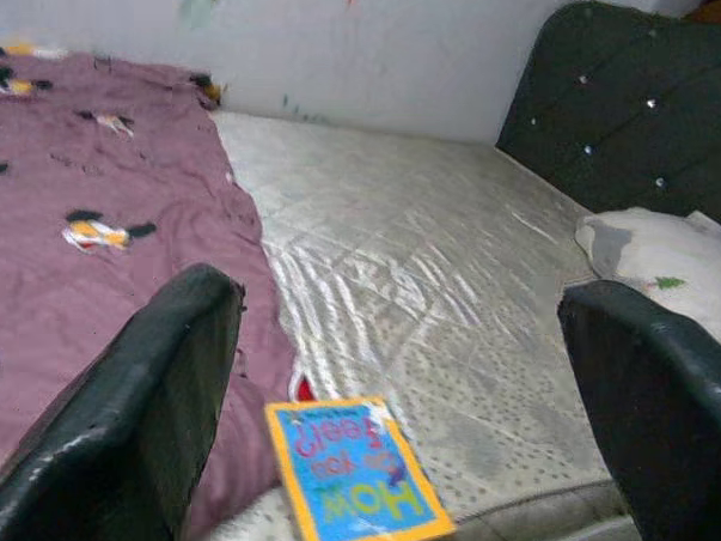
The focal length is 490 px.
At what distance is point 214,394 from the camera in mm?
89

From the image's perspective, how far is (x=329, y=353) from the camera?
27.03 inches

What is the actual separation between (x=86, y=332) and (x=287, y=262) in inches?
13.55

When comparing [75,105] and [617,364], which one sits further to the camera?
[75,105]

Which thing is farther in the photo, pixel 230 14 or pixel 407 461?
pixel 230 14

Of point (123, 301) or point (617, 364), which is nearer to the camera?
point (617, 364)

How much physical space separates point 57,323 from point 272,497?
1.102ft

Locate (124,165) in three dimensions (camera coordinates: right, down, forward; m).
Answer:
(-0.461, -0.204, 0.955)

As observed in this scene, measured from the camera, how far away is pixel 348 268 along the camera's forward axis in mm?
886

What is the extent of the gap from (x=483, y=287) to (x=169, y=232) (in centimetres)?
58.2

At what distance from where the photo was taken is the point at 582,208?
1.51 m

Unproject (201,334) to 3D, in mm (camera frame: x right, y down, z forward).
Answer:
(-26, 10, 78)

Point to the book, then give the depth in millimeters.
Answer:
(355, 474), 520 millimeters

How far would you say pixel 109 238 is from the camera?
0.76 m

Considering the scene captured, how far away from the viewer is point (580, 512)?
600mm

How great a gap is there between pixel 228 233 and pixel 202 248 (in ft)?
0.22

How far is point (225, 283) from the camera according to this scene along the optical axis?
0.09 meters

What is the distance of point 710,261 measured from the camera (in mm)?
941
